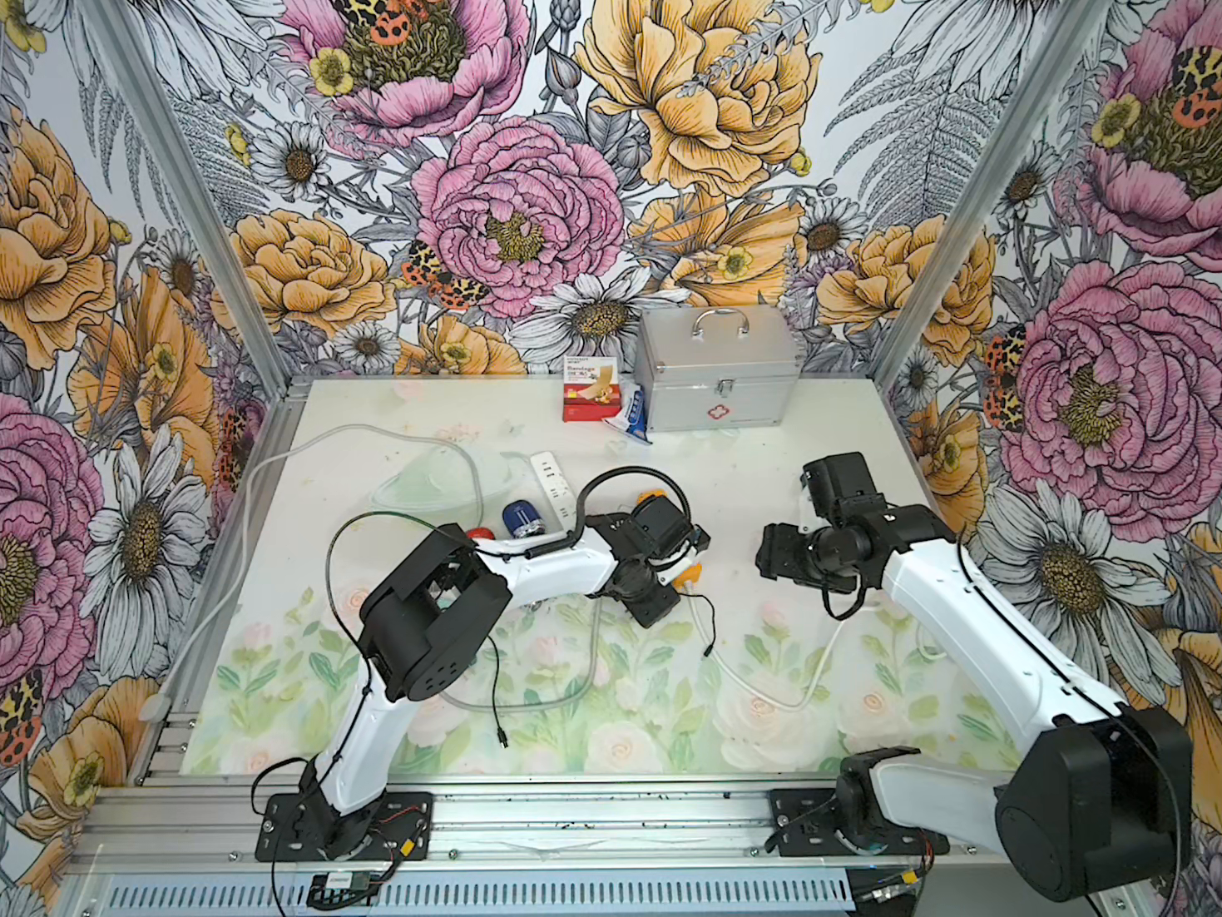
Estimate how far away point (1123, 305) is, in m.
0.747
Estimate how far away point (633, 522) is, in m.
0.767
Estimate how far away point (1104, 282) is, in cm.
77.3
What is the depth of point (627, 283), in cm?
111.2
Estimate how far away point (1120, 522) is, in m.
0.758
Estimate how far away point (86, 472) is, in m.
0.764
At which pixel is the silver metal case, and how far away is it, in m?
(729, 364), 1.049 m
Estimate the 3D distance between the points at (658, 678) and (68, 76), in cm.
105.1
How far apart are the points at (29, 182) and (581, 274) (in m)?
0.738
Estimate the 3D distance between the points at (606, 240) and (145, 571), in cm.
84.1
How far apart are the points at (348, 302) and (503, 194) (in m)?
0.359
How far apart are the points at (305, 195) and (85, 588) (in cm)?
62.5
